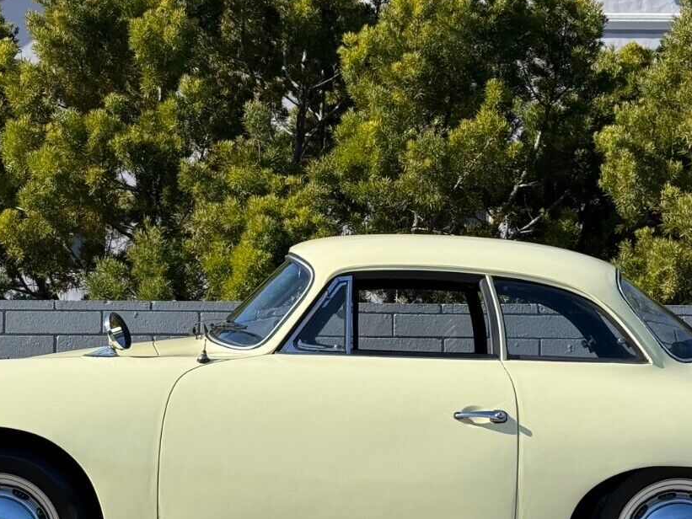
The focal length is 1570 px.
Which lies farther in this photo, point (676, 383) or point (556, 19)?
point (556, 19)

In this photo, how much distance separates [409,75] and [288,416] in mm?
4927

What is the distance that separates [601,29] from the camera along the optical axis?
453 inches

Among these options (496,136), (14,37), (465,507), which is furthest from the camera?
(14,37)

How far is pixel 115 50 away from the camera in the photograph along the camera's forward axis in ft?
37.0

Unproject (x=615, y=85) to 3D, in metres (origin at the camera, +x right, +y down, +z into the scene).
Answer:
(1.92, -1.24, 11.18)

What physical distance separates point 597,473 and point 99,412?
190cm

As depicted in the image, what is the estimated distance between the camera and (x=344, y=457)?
5.92 metres

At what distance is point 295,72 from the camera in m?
11.6

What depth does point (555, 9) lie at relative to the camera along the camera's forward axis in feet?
36.9

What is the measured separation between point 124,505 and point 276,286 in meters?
1.14

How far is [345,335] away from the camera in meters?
6.14

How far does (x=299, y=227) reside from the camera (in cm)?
992

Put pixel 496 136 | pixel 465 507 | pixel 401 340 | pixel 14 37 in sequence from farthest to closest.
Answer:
pixel 14 37 > pixel 496 136 > pixel 401 340 > pixel 465 507

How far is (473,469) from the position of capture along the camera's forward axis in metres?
5.91

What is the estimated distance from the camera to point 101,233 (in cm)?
1096

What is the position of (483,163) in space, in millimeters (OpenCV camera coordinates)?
(899, -631, 10263)

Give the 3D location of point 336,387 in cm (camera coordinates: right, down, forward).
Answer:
(-4, 49, 599)

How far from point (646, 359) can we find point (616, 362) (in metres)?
0.12

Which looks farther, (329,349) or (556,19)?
(556,19)

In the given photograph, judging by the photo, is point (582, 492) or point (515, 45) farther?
point (515, 45)

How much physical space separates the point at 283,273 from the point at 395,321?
4.93 feet

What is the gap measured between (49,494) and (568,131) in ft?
19.5
